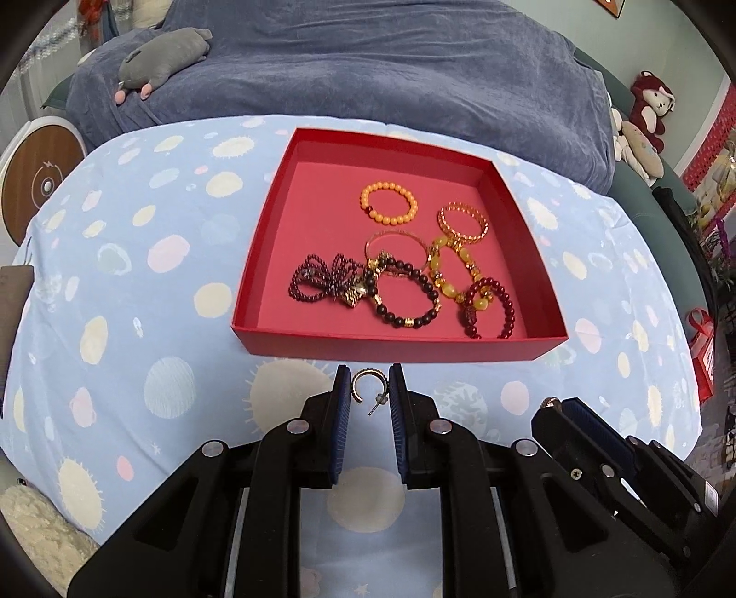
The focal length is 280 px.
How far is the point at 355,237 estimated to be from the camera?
0.260m

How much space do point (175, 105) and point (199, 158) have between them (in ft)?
2.101

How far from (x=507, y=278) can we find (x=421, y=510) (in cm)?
22.6

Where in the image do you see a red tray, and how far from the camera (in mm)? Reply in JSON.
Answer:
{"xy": [395, 345], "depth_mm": 174}

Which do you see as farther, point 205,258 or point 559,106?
point 559,106

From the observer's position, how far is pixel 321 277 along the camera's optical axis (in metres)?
0.226

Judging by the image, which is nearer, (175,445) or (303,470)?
(303,470)

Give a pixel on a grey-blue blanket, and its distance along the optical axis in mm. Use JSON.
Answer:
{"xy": [368, 69], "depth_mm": 693}

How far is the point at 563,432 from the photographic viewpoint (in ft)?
0.303

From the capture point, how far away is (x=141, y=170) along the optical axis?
0.277 metres

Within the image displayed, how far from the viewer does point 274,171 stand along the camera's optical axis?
29.7 cm

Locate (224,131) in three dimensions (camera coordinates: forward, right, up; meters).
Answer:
(0.341, -0.223, 0.259)

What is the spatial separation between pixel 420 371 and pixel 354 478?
9.1 cm

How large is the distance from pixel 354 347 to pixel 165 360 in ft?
0.483

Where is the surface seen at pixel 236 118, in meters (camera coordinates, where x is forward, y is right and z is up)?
(0.368, -0.223, 0.305)

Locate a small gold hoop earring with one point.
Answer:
[366,380]

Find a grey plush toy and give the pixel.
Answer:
(161, 53)

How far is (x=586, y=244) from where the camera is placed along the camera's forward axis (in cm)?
33.9

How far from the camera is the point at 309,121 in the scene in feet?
1.242

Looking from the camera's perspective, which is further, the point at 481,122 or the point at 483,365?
the point at 481,122

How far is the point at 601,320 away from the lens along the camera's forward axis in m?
0.265
